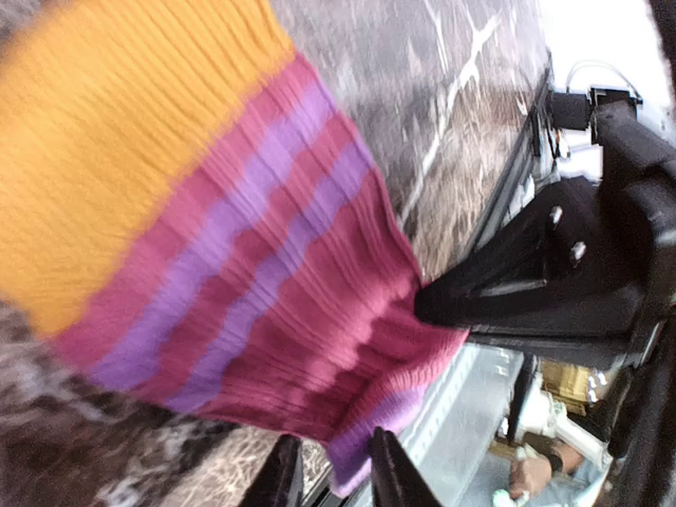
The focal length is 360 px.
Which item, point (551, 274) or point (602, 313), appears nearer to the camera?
point (602, 313)

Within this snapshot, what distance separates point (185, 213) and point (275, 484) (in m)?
0.060

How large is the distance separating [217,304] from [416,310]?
81mm

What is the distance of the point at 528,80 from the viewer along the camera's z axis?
0.345 metres

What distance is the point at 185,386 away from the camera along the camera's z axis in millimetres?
81

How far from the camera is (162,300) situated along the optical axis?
0.073 m

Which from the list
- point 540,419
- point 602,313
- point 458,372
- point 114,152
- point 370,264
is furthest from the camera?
point 540,419

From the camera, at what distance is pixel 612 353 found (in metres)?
0.094

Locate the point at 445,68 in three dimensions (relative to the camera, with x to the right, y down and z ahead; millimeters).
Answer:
(62, -99, 169)

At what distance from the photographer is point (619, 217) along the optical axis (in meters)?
0.096

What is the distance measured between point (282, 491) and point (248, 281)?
5.0cm

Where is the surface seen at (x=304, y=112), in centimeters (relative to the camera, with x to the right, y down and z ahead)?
(-0.7, -4.0, 9.6)

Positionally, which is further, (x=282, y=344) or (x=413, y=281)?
(x=413, y=281)

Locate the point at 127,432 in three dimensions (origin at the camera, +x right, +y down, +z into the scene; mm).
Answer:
(-50, 44, 73)

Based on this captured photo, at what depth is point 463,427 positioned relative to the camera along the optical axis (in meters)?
0.328

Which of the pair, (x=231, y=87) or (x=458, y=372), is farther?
(x=458, y=372)

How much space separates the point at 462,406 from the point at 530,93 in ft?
1.170

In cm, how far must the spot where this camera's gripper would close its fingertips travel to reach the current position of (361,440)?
2.4

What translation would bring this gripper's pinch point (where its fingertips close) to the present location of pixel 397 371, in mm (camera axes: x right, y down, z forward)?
(22, -11, 30)

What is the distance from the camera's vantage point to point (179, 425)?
0.085 m

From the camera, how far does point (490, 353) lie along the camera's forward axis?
0.345 meters

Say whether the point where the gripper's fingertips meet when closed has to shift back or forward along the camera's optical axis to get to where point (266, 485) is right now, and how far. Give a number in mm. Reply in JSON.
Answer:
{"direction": "back", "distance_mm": 28}

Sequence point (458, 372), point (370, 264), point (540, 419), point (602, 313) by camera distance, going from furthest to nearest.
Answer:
point (540, 419)
point (458, 372)
point (370, 264)
point (602, 313)

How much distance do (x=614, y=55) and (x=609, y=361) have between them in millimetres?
679

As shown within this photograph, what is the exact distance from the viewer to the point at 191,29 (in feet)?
0.219

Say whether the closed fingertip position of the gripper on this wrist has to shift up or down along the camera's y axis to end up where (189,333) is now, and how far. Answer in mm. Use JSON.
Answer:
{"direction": "up", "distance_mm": 33}

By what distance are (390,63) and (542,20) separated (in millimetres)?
536
